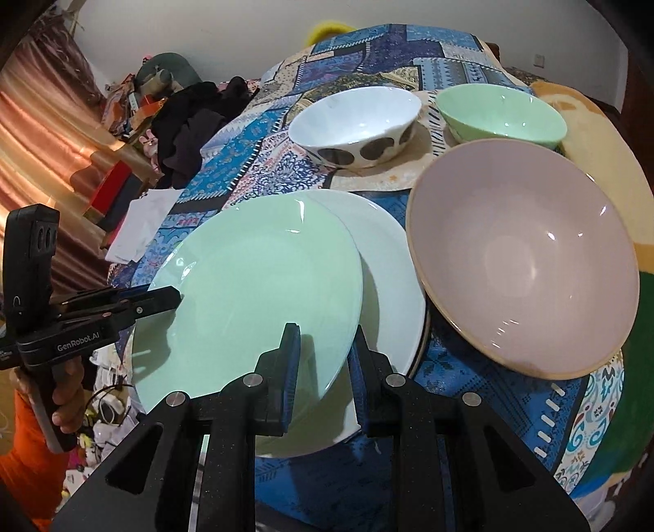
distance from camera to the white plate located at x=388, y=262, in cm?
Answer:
Around 14.1 cm.
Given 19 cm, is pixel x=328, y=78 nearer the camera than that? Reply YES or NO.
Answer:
NO.
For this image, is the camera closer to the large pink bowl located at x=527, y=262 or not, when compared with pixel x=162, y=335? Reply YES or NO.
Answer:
YES.
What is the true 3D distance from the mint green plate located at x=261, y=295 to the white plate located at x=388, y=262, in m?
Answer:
I get 0.079 m.
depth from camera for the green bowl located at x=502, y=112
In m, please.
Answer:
The green bowl located at x=502, y=112 sits about 0.188 m away.
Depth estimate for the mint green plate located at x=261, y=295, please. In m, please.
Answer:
About 0.154 m from the camera.
